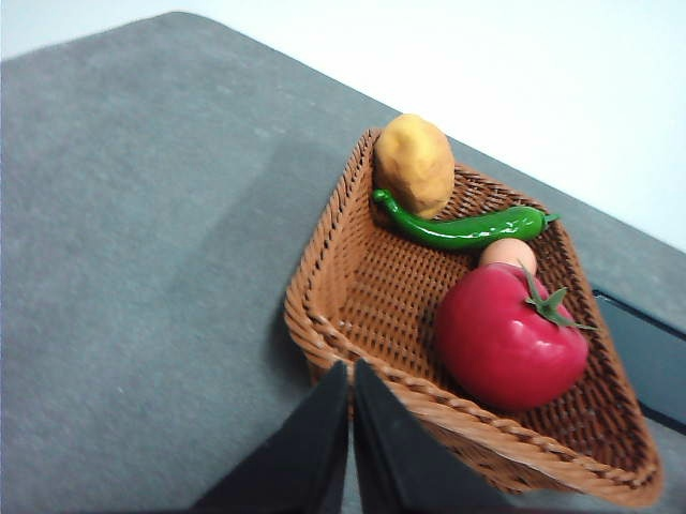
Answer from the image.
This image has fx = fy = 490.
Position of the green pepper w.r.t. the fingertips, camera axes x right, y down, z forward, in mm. (143, -59, 287)
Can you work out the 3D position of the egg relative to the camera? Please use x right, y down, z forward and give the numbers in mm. (123, -5, 380)
